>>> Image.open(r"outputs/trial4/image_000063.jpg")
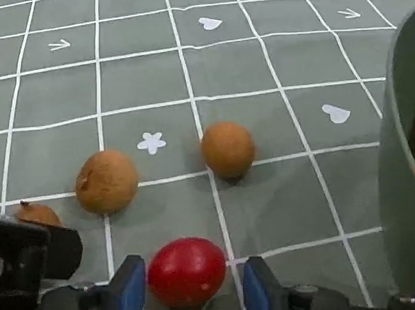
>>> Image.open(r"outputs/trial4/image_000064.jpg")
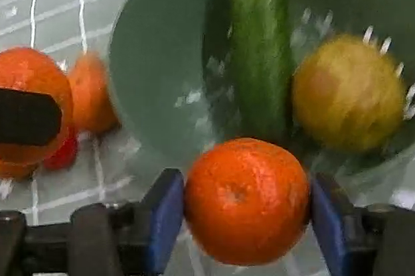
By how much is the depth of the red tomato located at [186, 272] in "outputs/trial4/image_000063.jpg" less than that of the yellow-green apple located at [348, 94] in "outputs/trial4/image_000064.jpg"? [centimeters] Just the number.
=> 9.4
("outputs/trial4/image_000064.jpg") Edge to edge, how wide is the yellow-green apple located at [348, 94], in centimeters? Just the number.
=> 6.5
